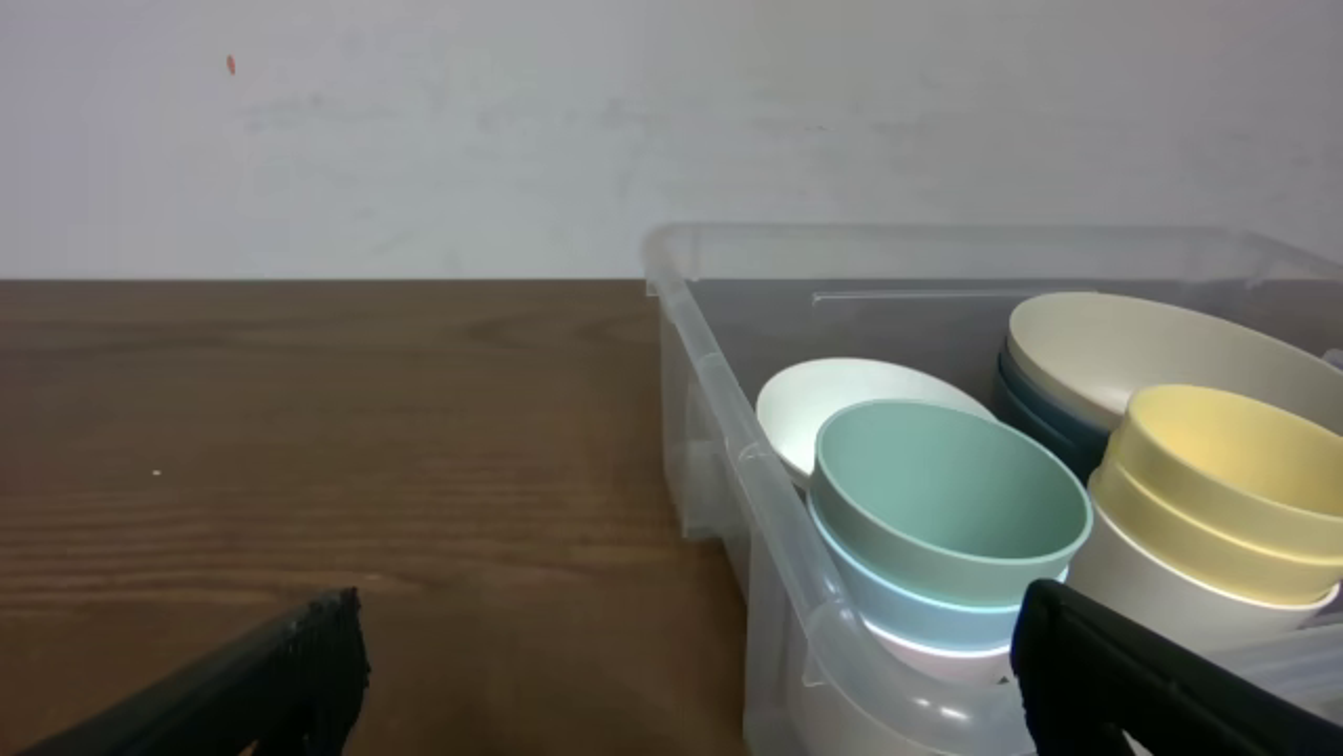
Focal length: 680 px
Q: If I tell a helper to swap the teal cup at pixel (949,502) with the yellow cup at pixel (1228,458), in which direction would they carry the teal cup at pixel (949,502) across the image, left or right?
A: right
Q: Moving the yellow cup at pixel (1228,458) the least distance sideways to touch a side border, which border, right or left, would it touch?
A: right
